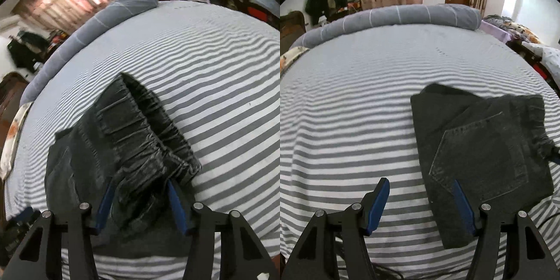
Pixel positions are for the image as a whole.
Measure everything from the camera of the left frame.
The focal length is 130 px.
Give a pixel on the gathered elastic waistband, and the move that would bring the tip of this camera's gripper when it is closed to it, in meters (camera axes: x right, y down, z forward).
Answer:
[140,134], offset (-0.001, -0.047, -0.010)

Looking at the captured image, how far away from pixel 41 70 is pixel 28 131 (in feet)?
1.990

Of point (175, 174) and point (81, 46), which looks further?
point (81, 46)

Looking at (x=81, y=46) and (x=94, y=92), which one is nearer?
(x=94, y=92)

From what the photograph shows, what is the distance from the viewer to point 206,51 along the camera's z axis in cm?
18.1

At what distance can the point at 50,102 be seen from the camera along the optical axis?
0.464 m

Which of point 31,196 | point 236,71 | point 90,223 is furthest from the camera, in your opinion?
point 31,196

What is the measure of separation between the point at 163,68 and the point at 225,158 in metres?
0.179

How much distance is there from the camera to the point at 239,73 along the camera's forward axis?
13.5 centimetres

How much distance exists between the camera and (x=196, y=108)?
0.486ft

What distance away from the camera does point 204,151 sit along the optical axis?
125 millimetres

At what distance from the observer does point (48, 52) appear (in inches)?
62.33

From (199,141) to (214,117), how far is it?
0.116ft

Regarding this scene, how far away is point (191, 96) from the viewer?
0.157m

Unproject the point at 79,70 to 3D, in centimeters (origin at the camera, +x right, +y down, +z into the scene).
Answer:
(-24.4, -28.7, 44.2)

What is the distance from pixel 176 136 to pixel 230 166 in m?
0.064

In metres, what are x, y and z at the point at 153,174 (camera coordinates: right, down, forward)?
(0.010, 0.026, 0.100)

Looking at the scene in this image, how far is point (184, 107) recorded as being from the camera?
156mm
